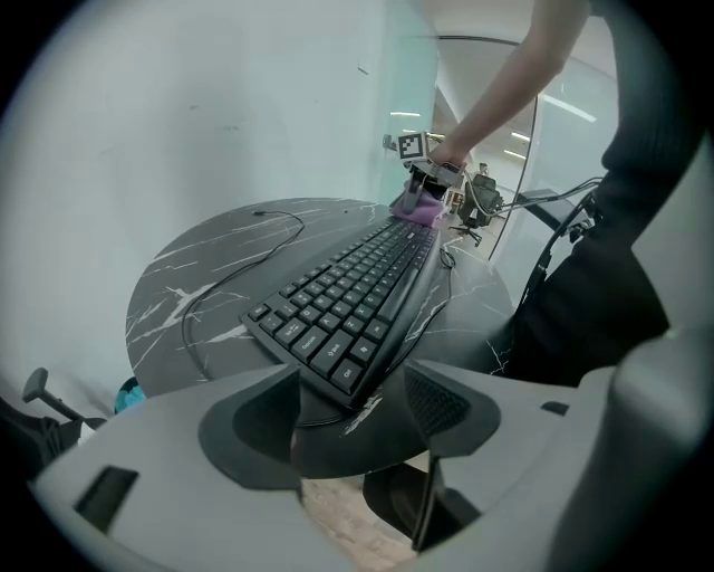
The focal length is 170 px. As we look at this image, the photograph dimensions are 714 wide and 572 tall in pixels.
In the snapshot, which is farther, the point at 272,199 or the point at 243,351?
the point at 272,199

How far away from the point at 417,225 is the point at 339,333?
371mm

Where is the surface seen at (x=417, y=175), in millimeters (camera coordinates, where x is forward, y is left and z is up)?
(338, -141, 252)

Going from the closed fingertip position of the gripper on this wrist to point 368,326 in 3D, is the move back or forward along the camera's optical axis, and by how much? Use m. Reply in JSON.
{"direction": "forward", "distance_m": 0.041}

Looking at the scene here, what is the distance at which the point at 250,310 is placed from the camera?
5.74 inches

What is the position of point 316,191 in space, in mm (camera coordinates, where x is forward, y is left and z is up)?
(726, 192, 440)

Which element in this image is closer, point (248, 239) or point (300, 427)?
point (300, 427)

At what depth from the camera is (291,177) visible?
1.986 feet

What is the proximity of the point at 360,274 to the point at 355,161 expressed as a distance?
89.3 cm

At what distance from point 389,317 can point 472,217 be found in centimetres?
314.9

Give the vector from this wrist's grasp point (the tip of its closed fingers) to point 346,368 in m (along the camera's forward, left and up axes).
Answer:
(0.009, 0.016, -0.009)

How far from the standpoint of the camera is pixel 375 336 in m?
0.143

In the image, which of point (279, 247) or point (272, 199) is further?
point (272, 199)

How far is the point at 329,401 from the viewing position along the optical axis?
112 mm

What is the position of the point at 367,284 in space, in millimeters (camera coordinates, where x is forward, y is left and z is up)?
(197, -13, 0)

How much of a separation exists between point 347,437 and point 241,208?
0.689 metres

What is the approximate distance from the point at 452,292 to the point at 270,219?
1.504 ft

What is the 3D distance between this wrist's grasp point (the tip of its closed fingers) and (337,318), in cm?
5.5

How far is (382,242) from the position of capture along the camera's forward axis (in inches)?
11.42

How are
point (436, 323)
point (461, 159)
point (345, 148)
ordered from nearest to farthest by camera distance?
1. point (436, 323)
2. point (461, 159)
3. point (345, 148)

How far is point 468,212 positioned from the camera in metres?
2.388

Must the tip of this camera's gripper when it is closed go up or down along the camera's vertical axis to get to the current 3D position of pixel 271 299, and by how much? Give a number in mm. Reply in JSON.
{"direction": "up", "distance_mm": 38}

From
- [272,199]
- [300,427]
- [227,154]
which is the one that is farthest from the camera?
[272,199]

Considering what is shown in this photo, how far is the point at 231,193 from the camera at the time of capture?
0.461 meters

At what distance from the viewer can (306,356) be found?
0.394 ft

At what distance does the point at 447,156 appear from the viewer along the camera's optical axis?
29.4 centimetres

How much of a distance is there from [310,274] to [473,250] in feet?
1.330
